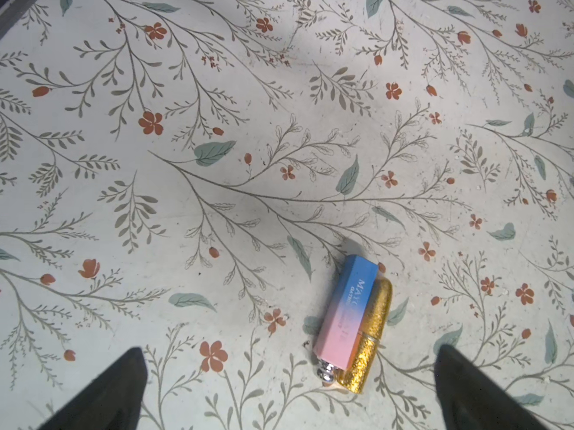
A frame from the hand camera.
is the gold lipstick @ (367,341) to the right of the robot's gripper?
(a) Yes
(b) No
(a) Yes
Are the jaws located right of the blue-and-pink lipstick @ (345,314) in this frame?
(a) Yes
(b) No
(b) No
